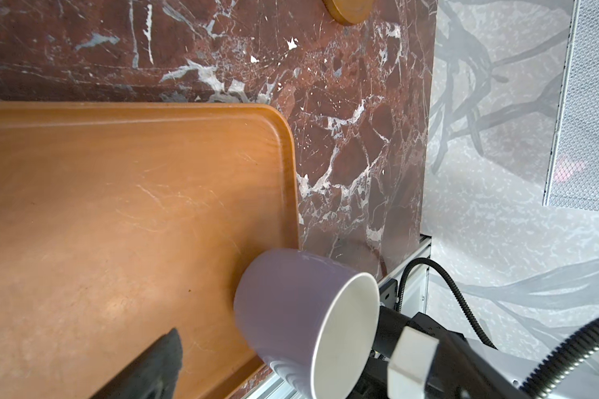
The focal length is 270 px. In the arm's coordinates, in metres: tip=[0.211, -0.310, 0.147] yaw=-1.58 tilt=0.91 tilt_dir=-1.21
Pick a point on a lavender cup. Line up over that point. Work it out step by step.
Lavender cup: at (282, 313)
Going straight down, the gripper lands at: (148, 253)
Error right in the picture ~ 0.054 m
Error up in the picture ~ -0.039 m
Picture right, in the arm's axes = (cos(yaw), sin(yaw)) = (cos(-1.58), sin(-1.58)) = (-0.009, -1.000)
Picture up, in the arm's axes = (-sin(yaw), cos(yaw)) = (1.000, -0.009)
Move = error right * picture right + error up * picture up = 0.054 * (-0.009, -1.000) + (-0.039) * (1.000, -0.009) = (-0.039, -0.054) m
Target = tip + move = (0.211, -0.310) + (-0.039, -0.054) = (0.172, -0.364) m
Distance to move = sqrt((-0.039)**2 + (-0.054)**2) = 0.067 m
Lined up already (within 0.02 m)? 0.067 >= 0.02, so no
